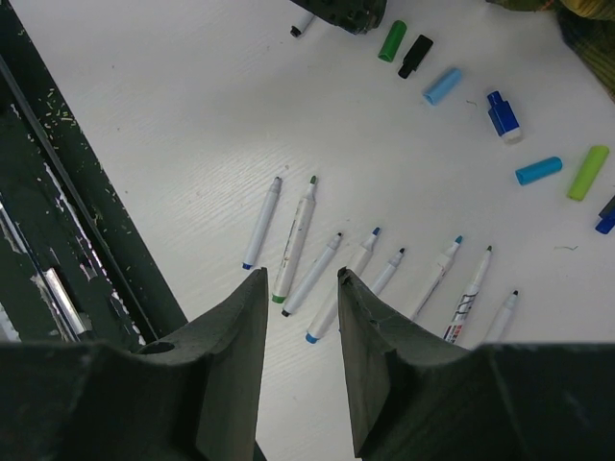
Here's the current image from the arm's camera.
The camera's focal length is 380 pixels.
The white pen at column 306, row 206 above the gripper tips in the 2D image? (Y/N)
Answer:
Y.
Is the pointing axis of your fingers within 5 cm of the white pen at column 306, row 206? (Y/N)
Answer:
N
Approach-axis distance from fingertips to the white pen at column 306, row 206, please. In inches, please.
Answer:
About 5.3 in.
